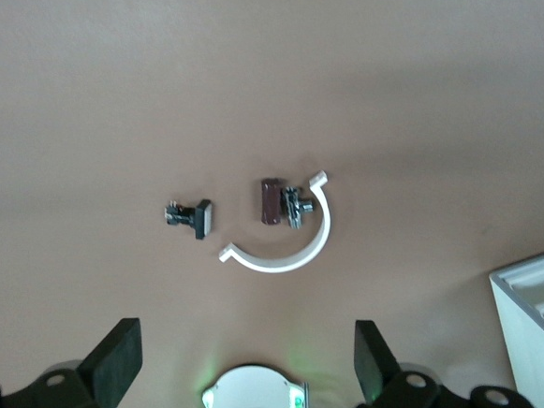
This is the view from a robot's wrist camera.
Pixel (183, 287) vs pixel (276, 7), which is nearer the lens?
Answer:
pixel (276, 7)
Checking: how far is pixel (418, 137) from my camera right now? I need it in centimeters.
Answer:
49
Can you tell how far pixel (395, 32) is from the camera? I need it in centimeters.
Answer:
44
distance pixel (290, 256) and pixel (110, 20)
I need it in centimeters.
Answer:
39
Distance between pixel (276, 7) and pixel (395, 32) please
I need it in centimeters.
Answer:
15
What's the camera depth reading for pixel (110, 20)? I need it in centimeters.
Answer:
43
How far does pixel (500, 111) sit from pixel (183, 287)? I need it in centimeters.
Answer:
53
